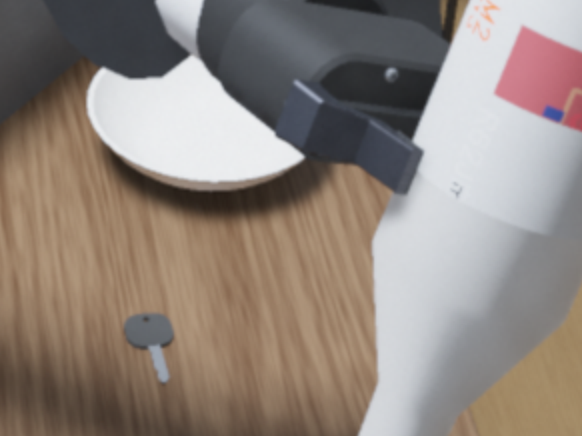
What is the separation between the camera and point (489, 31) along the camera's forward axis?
2.558 ft

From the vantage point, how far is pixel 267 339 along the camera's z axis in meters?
1.297

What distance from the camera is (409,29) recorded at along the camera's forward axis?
0.900 meters

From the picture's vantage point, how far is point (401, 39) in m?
0.880

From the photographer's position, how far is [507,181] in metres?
0.781

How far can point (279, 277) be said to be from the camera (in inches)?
52.73

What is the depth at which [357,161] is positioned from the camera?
814mm

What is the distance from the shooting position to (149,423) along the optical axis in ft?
4.059
